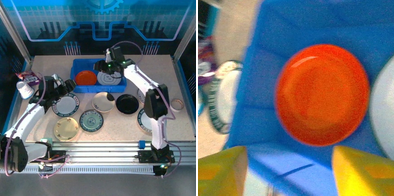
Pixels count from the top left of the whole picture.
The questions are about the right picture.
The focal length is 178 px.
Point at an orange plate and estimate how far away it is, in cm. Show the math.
Pixel: (323, 94)
Edge pixels: (322, 44), (322, 145)
Span in pixels = 145 - 44 = 101 px
Actual span ≈ 14.8 cm
Distance = focal length × actual span / span in pixels = 178 × 14.8 / 101 = 26.1 cm
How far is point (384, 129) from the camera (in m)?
0.20
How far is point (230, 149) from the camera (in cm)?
8.4
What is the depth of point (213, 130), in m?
0.47
